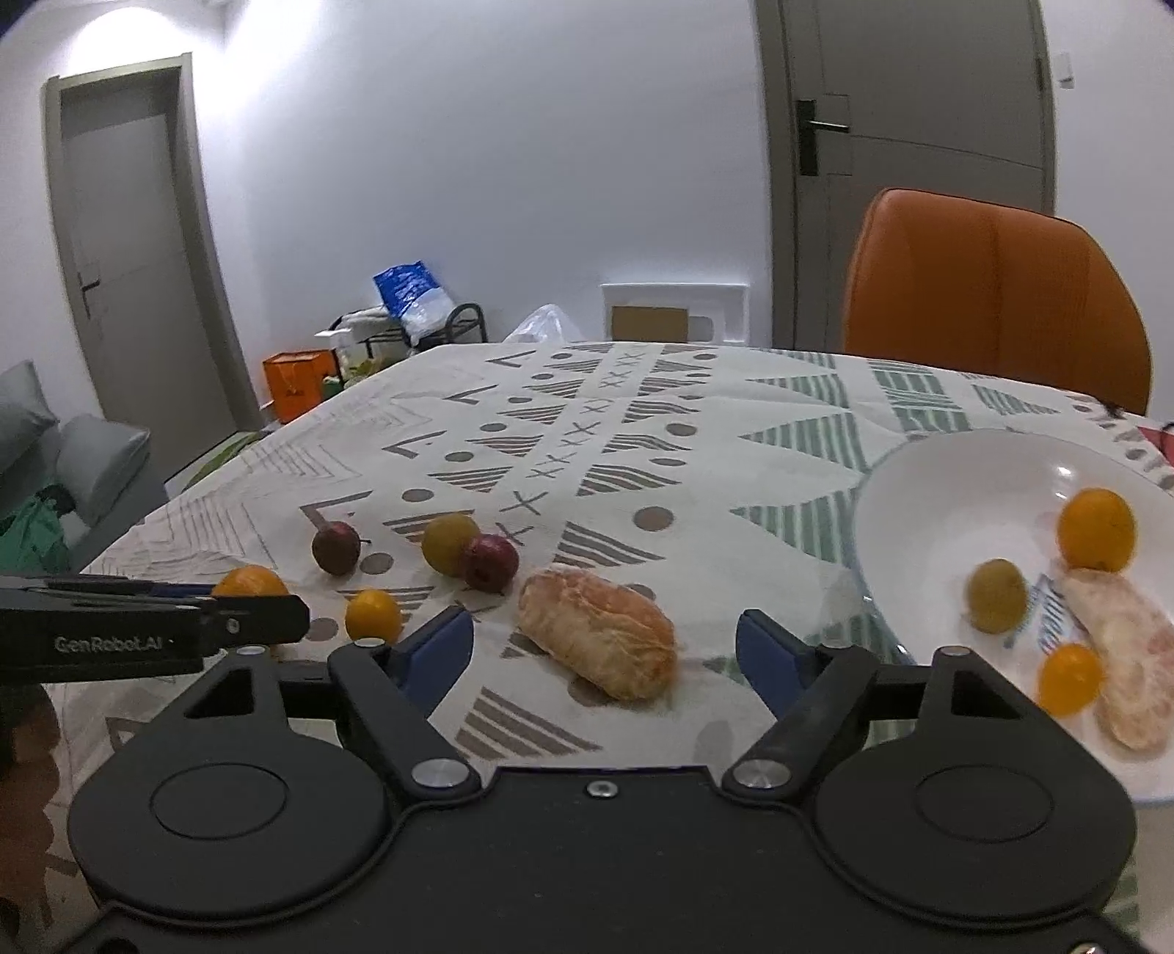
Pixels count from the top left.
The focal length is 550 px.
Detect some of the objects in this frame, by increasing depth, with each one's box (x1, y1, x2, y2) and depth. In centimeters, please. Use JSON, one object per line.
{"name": "green round fruit", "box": [966, 559, 1028, 634], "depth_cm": 16.3}
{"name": "bread roll", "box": [519, 568, 677, 700], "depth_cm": 17.8}
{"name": "small orange fruit", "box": [211, 564, 289, 597], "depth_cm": 18.3}
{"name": "small orange fruit", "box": [345, 589, 404, 642], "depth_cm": 19.7}
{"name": "white plate", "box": [852, 430, 1174, 804], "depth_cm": 21.1}
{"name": "green round fruit", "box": [421, 513, 481, 578], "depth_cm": 23.2}
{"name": "brown leather chair", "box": [844, 189, 1151, 413], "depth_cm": 55.5}
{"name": "blue white plastic bag", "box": [373, 261, 456, 346], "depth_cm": 177.3}
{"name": "orange box", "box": [263, 350, 337, 423], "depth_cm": 218.5}

